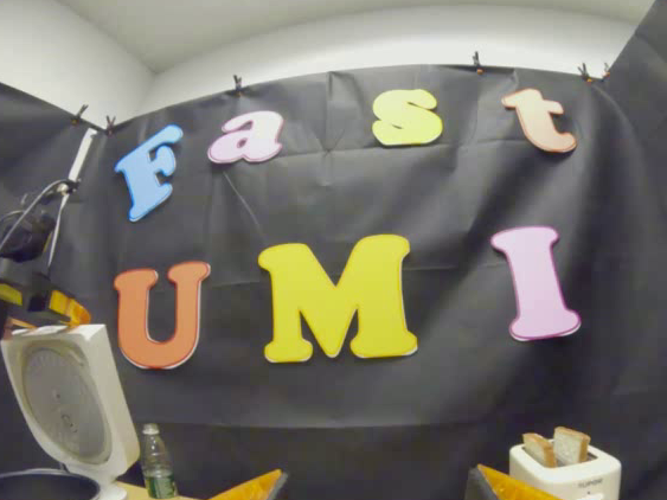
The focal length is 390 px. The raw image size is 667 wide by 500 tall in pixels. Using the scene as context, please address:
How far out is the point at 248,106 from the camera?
3.941 feet

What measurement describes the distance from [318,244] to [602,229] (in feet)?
2.416

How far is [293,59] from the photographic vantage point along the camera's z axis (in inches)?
68.28

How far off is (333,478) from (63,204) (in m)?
1.327

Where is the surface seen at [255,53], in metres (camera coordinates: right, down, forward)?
(-0.463, -1.304, 1.884)

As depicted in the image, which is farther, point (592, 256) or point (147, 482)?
point (592, 256)

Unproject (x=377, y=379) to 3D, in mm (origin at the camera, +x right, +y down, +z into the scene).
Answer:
(95, 323, 787)

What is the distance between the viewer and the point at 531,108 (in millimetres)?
1001

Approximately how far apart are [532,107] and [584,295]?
2.259ft

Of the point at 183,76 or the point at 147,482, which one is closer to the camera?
the point at 147,482

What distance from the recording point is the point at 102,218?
1.108 metres

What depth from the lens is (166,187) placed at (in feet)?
3.652

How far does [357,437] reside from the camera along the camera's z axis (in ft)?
2.419

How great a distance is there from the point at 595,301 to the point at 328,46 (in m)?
1.764

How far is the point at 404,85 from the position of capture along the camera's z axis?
3.697ft

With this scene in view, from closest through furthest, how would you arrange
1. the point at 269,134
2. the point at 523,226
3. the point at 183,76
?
the point at 523,226, the point at 269,134, the point at 183,76

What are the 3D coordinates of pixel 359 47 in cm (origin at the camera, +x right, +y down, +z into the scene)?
(9.5, -114.2, 161.8)

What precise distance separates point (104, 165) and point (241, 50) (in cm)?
127.5

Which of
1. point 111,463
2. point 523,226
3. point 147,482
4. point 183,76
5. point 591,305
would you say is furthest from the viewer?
point 183,76

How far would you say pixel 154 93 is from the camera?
6.650 feet

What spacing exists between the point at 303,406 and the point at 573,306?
0.691 meters

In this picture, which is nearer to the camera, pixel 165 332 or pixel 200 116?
pixel 165 332

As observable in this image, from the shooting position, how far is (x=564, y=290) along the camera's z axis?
76.7cm
